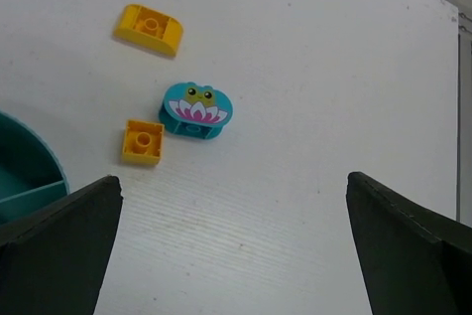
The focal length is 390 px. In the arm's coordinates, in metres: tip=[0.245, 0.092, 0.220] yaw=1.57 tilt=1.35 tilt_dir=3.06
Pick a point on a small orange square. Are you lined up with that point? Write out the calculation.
Small orange square: pixel (144, 136)
Going straight down, the gripper lands at: (158, 259)
Error right in the image ≈ -0.024 m
Error up in the image ≈ 0.097 m
Image right, in the arm's axes = (cos(yaw), sin(yaw)) = (cos(1.57), sin(1.57)) = (0.001, 1.000)
Image up, in the arm's axes = (-sin(yaw), cos(yaw)) = (-1.000, 0.001)
Move = error right * image right + error up * image up = -0.024 * (0.001, 1.000) + 0.097 * (-1.000, 0.001) = (-0.097, -0.024) m
Goal = tip + move = (0.245, 0.092) + (-0.097, -0.024) = (0.148, 0.068) m
Distance to move = sqrt((-0.097)^2 + (-0.024)^2) = 0.100 m
Lined up (within 0.02 m)? 0.100 >= 0.02, so no
